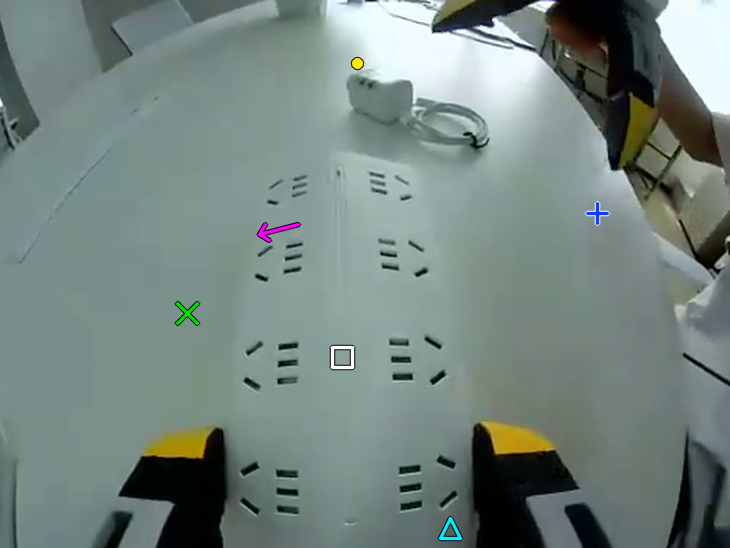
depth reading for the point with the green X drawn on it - 0.141m
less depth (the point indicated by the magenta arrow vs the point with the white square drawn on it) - The point with the white square drawn on it
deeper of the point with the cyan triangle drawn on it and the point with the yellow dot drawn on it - The point with the yellow dot drawn on it
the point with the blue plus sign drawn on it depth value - 0.204m
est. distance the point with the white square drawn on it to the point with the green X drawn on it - 0.094m
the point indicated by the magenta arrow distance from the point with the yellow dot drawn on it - 0.324m
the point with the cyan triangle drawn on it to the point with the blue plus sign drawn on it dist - 0.250m
